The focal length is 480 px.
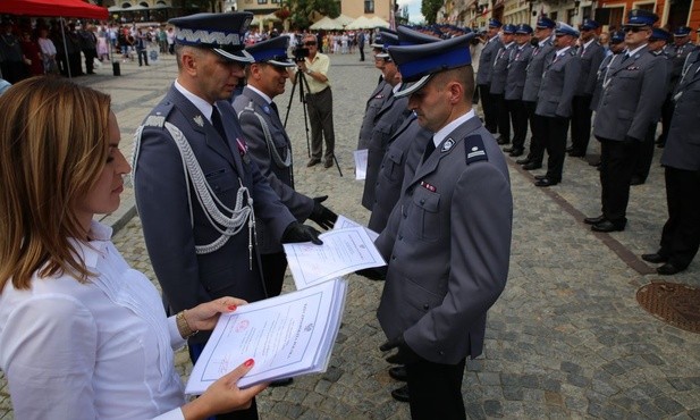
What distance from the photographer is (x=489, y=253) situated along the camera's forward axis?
1.77 metres

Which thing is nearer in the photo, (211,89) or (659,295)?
(211,89)

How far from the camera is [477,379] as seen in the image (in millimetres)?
3197

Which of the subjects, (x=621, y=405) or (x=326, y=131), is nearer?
(x=621, y=405)

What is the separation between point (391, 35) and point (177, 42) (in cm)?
239

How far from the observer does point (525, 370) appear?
3277 millimetres

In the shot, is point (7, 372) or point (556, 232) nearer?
point (7, 372)

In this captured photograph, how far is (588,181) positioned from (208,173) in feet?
23.3

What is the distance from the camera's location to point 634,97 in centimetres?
564

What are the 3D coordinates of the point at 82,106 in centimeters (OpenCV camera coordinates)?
(-63, -25, 112)

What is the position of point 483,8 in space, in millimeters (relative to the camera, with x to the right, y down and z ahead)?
(16540, -24880, 58688)

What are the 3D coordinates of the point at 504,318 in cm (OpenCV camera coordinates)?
(127, 89, 392)

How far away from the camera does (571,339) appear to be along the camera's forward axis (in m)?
3.61

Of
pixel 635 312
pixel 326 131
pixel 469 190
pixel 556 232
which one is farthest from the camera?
pixel 326 131

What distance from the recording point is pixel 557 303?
4121 mm

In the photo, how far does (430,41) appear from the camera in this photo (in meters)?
2.24

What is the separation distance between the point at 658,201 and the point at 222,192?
260 inches

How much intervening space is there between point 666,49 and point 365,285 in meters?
8.21

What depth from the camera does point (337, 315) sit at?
1578mm

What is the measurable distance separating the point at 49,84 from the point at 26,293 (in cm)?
49

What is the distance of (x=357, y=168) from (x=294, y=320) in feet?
10.7

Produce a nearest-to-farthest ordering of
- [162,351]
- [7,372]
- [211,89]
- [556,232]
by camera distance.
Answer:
[7,372], [162,351], [211,89], [556,232]

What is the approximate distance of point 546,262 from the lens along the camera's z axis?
4.88 meters
